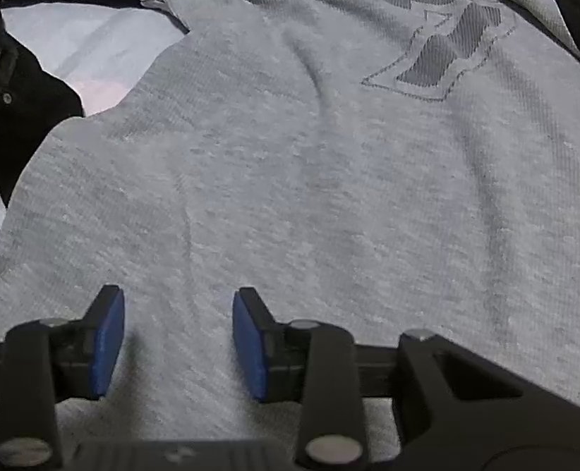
(1) distance camera the point at [569, 126]
(in cm)
Solution: The depth of the point at [569, 126] is 24.1 cm.
(2) Estimate depth: the point at [261, 102]. (in cm)
Solution: The depth of the point at [261, 102] is 25.5 cm.
(3) How far would I have to move to get from the point at [142, 182] to the point at [299, 269] in a straight line? (in cm)
Solution: The point at [299, 269] lies at a distance from the point at [142, 182] of about 8.0 cm.
(4) What distance is the point at [469, 268] from the camera at? (in cm)
Solution: The z-distance from the camera to the point at [469, 268] is 20.3 cm.
(5) How far is the point at [569, 126] located from the point at [192, 353]? (in cm)
Solution: Measured point to point, the point at [569, 126] and the point at [192, 353] are 21.0 cm apart.
(6) Can you tell how far the point at [21, 198] is from the camera? (in cm)
Solution: The point at [21, 198] sits 19.7 cm from the camera.
